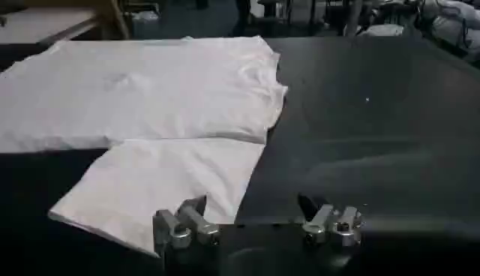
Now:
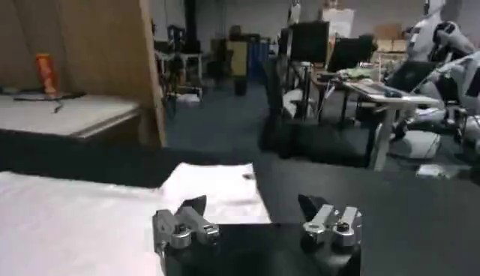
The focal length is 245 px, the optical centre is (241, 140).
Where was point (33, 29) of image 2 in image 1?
out of view
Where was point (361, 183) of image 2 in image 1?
[327, 44]
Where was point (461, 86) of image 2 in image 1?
out of view
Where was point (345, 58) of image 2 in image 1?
out of view
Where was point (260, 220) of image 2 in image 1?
[244, 74]
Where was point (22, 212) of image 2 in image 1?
[29, 95]
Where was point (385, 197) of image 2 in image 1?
[347, 51]
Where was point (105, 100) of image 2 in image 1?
[56, 11]
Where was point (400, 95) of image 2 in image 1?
out of view
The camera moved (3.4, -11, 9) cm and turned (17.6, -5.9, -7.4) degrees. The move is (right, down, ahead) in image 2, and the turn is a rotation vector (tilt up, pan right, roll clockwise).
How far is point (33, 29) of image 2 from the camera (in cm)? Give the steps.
Same point in image 1: out of view, so can't triangulate
Depth ~ 152.1 cm
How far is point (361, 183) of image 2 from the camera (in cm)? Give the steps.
Same point in image 1: (327, 44)
Lens distortion: small
Without the rotation = (327, 44) rotated by (-17.6, 5.9, 7.4) degrees = (357, 134)
Parallax in y = 134 - 183 = -49 px
Pixels from centre = 134 - 140 = -6 px
Depth = (focal length * move down - pixels from centre * move ahead) / parallax = (245 * (-11) - (-6) * 9) / (-49) = (-2695 - (-54)) / (-49) = -2641 / (-49) = 53.9 cm
